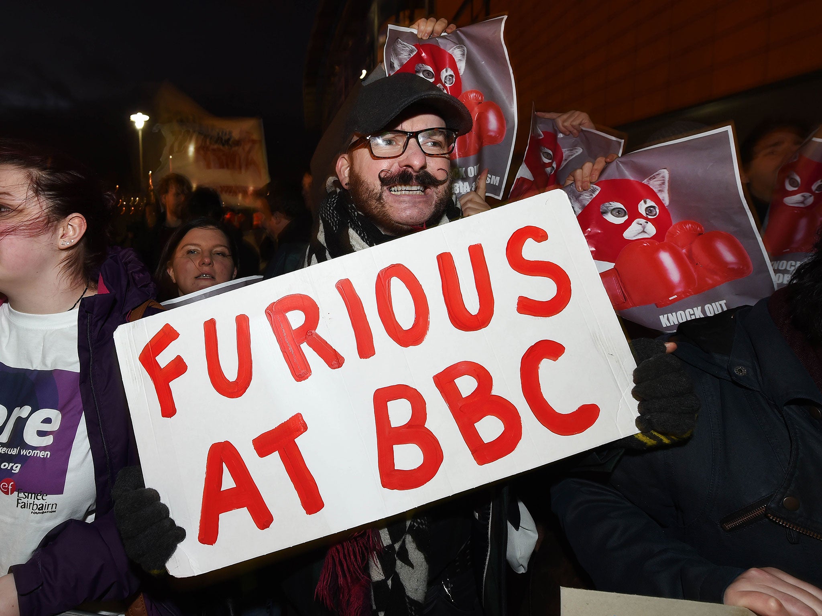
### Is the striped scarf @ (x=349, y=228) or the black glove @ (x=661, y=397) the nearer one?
the black glove

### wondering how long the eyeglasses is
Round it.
approx. 15 cm

